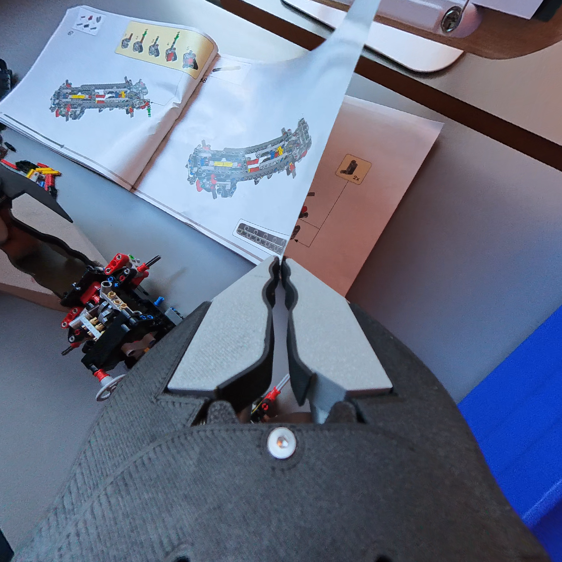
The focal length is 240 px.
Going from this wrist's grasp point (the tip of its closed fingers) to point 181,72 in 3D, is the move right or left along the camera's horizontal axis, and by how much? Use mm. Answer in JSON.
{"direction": "left", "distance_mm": 110}

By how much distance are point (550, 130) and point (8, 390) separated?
23.04 inches

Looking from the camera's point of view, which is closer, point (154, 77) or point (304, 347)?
point (304, 347)

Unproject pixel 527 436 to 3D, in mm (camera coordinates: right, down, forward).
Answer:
(121, 76, 116)

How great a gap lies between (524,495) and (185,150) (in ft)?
1.151

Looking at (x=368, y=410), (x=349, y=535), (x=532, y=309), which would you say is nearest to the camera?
(x=349, y=535)

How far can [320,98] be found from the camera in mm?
173

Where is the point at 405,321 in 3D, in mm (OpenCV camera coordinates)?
(105, 34, 200)

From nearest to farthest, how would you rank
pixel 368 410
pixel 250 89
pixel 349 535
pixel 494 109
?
1. pixel 349 535
2. pixel 368 410
3. pixel 494 109
4. pixel 250 89

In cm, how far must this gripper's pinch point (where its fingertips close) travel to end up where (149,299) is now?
15.6

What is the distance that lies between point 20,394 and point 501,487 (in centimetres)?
40.5

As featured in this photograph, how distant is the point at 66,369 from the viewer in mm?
247

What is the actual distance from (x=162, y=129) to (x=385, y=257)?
0.893 ft

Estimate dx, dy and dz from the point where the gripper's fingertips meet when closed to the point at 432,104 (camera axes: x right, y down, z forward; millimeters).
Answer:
(146, -156, 74)

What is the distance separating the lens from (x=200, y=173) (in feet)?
0.832

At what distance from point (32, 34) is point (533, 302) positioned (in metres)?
0.695

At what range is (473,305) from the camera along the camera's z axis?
193 mm

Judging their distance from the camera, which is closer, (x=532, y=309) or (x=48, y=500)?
(x=532, y=309)

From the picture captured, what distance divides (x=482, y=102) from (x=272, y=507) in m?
0.329

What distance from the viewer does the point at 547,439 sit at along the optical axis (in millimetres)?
106

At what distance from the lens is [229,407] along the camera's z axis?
59 millimetres

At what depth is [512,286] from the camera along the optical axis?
19.0cm

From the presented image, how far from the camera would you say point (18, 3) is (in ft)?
1.181

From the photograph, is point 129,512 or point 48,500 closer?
point 129,512

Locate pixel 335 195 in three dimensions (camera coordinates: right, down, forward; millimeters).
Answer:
(52, -81, 225)

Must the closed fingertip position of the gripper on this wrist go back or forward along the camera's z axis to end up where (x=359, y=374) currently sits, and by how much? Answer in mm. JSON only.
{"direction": "back", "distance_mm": 85}

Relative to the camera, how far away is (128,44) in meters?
0.293
